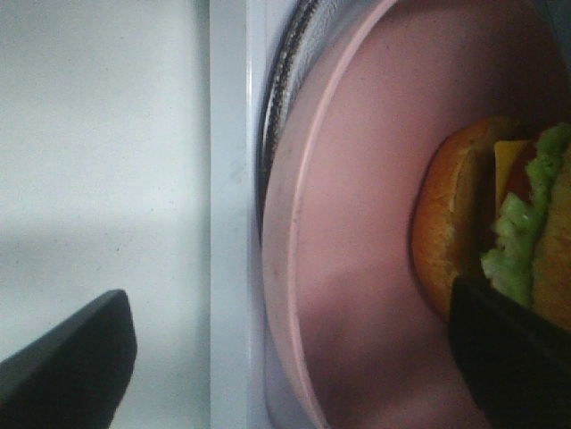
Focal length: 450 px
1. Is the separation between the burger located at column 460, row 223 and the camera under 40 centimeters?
Yes
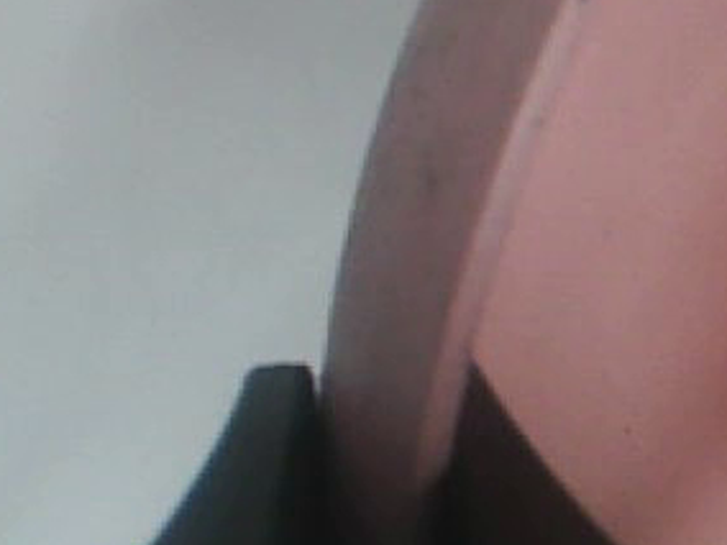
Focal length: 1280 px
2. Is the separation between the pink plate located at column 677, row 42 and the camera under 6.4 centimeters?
No
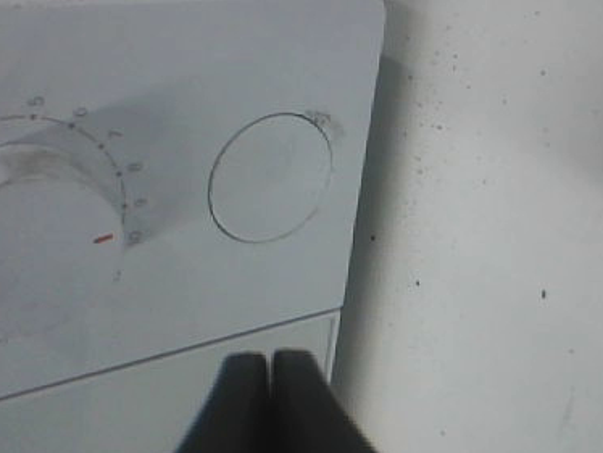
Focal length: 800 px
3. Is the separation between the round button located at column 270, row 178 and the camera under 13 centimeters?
No
